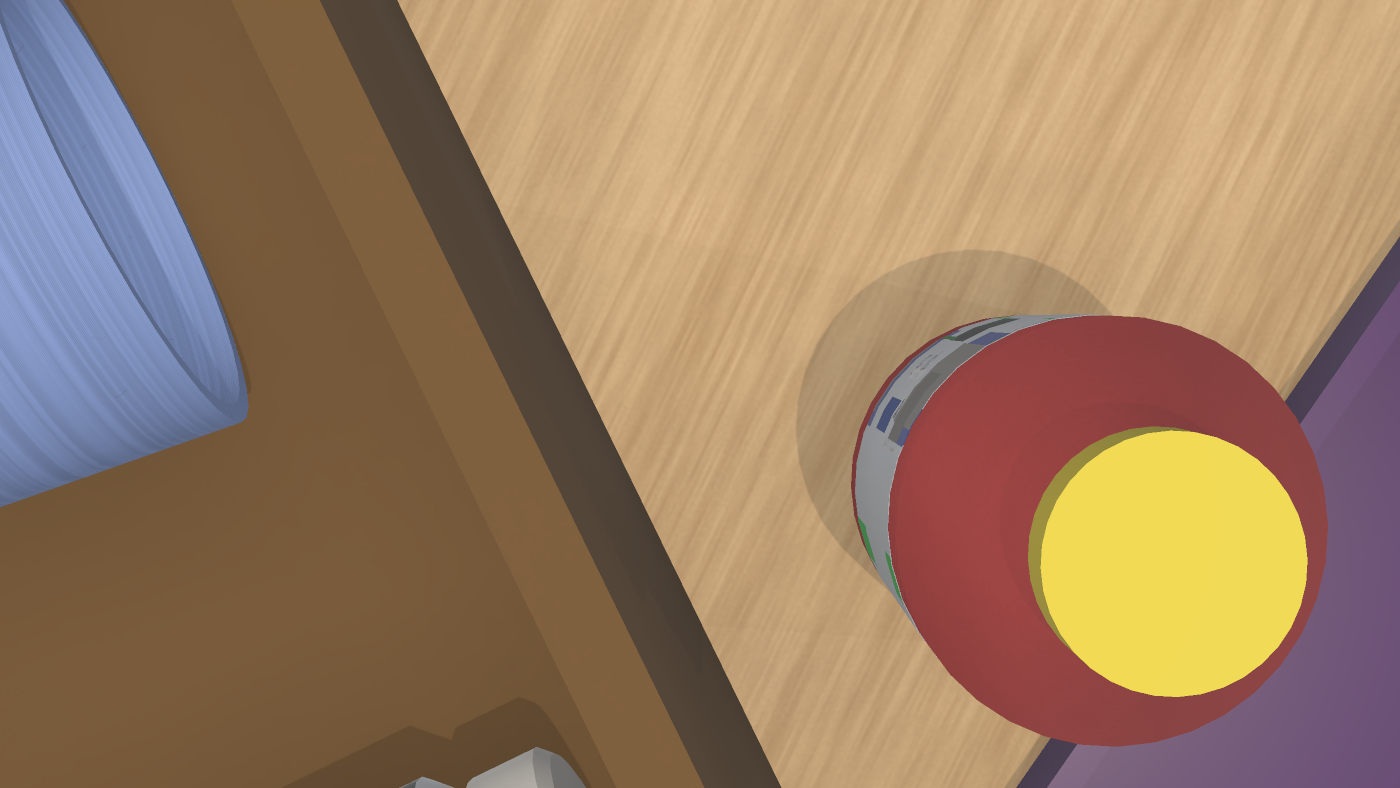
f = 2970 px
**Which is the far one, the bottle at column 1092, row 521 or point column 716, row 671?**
point column 716, row 671

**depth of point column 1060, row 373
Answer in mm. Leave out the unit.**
371

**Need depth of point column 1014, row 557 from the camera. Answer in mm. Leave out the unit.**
356

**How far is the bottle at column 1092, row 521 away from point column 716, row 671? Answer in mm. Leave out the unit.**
149

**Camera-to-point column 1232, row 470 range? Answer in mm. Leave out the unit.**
333

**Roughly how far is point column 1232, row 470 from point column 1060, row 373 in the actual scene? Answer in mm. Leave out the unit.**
42

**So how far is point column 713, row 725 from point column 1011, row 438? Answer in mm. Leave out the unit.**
63

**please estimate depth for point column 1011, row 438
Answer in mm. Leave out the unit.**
365

